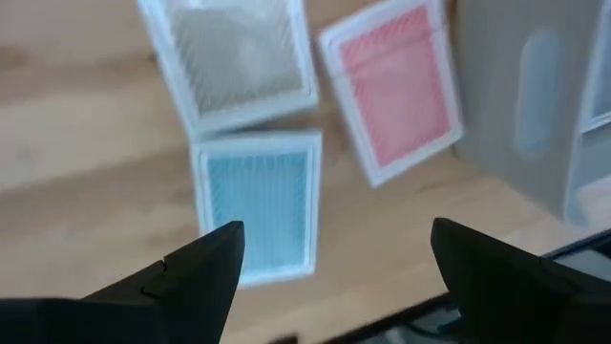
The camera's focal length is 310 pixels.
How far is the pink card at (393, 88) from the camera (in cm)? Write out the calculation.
Physical span ≈ 6.6 cm
Endpoints: (340, 107), (453, 67)
Span in pixels = √((453 - 340)² + (107 - 67)²) = 120 px
Depth = focal length · physical span / span in pixels = 310 · 6.6 / 120 = 17.1 cm
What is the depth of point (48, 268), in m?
0.163
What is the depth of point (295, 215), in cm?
17.2
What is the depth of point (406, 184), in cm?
20.8
